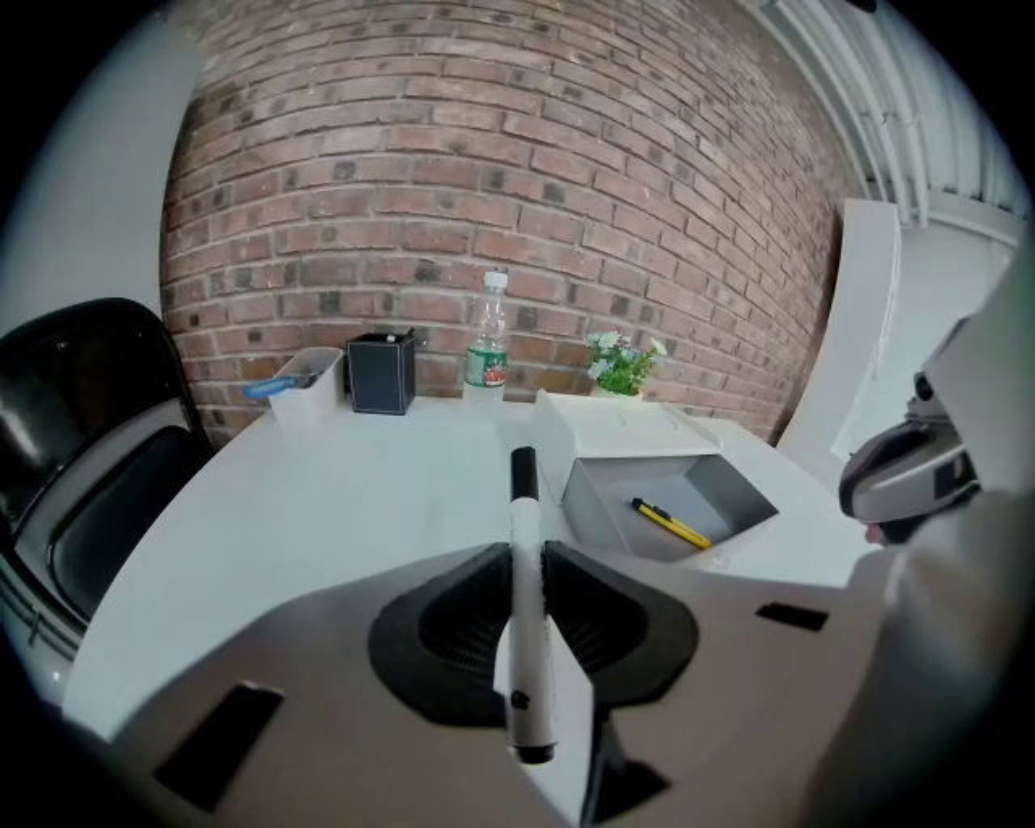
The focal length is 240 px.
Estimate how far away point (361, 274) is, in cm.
33.6
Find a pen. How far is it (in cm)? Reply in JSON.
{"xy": [659, 516], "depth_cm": 23.7}
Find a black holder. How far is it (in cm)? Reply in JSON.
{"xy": [382, 375], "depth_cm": 33.7}
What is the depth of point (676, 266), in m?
0.448
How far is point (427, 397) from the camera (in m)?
0.455
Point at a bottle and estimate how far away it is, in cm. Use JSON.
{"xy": [487, 351], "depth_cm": 34.2}
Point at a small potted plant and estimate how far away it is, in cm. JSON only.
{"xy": [620, 369], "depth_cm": 40.2}
